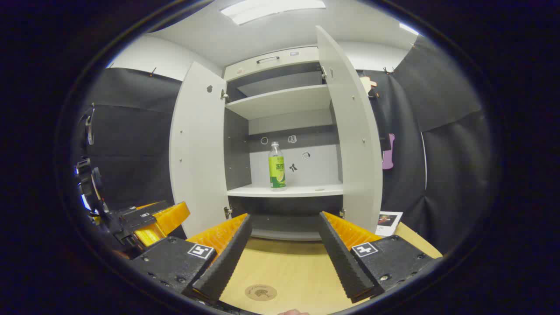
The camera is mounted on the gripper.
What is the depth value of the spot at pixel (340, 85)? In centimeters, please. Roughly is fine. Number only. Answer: 29
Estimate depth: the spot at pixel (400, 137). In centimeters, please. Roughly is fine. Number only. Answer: 76
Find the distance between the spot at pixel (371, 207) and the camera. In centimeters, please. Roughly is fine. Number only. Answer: 19
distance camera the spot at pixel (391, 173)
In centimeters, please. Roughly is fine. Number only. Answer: 80
